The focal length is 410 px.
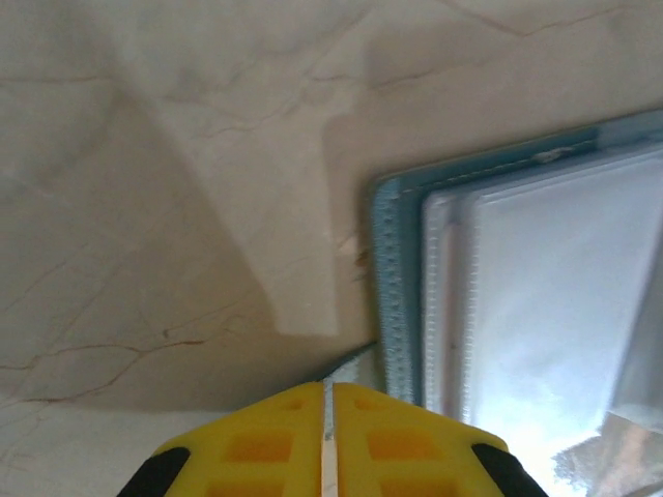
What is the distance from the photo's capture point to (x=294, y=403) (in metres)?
0.08

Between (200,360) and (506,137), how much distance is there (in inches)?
3.17

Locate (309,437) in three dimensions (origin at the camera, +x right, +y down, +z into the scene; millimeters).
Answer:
(-3, 31, 66)

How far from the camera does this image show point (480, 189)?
81mm

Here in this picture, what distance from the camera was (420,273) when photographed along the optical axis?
88mm

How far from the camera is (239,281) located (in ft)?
0.26

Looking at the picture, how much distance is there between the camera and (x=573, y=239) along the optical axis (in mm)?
93

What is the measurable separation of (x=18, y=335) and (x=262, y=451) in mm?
47

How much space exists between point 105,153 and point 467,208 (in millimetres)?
66

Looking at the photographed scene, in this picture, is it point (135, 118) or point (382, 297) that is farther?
point (382, 297)

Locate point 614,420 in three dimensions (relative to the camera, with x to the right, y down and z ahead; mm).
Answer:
(115, 68, 161)

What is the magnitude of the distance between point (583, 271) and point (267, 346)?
7.8 centimetres

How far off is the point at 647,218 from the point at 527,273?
0.04 meters

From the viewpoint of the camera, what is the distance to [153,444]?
0.09 meters

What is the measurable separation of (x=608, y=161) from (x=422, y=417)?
69mm

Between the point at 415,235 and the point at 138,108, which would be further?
the point at 415,235

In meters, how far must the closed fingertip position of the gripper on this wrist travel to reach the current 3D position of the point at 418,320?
0.03

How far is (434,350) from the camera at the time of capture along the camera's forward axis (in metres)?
0.10

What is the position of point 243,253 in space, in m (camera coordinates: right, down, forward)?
(-0.016, 0.001, 0.078)

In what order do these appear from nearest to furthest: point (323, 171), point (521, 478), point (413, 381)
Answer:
point (521, 478) < point (323, 171) < point (413, 381)

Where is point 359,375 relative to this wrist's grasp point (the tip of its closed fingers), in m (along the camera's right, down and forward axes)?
(0.008, -0.004, 0.007)

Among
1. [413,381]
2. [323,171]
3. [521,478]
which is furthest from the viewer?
[413,381]

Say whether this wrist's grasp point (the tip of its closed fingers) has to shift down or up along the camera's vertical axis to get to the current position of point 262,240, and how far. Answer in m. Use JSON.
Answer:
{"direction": "up", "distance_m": 0.037}

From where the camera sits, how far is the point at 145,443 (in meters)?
0.09

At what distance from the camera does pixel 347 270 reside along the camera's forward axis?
0.09 metres

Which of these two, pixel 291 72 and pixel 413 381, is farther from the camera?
pixel 413 381

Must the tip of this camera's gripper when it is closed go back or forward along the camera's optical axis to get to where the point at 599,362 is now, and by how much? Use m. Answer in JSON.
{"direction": "forward", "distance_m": 0.023}
